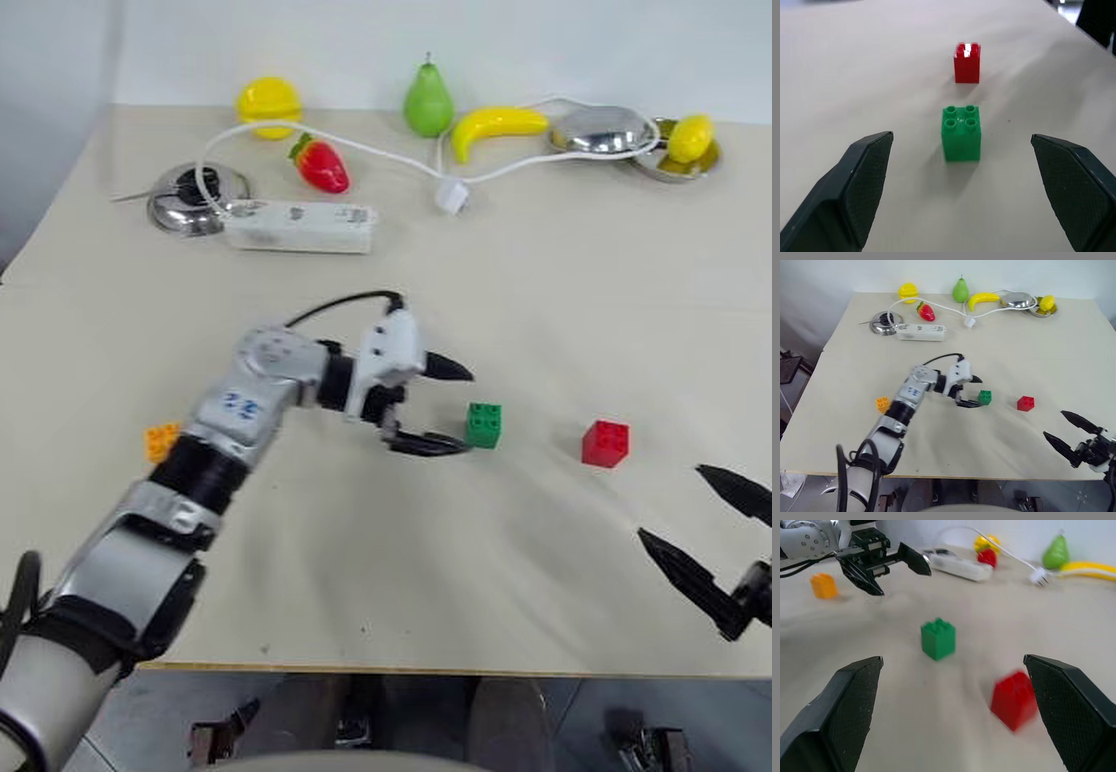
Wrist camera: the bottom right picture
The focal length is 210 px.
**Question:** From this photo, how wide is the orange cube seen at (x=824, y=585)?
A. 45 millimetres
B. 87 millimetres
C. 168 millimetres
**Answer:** A

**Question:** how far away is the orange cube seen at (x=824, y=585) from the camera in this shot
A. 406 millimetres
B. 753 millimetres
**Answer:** A

